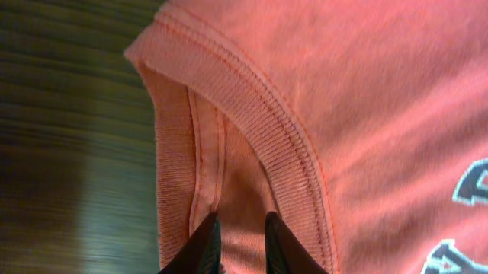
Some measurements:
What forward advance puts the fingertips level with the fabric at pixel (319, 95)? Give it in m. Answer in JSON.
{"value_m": 0.026}
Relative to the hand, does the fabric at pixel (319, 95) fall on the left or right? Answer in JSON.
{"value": "right"}
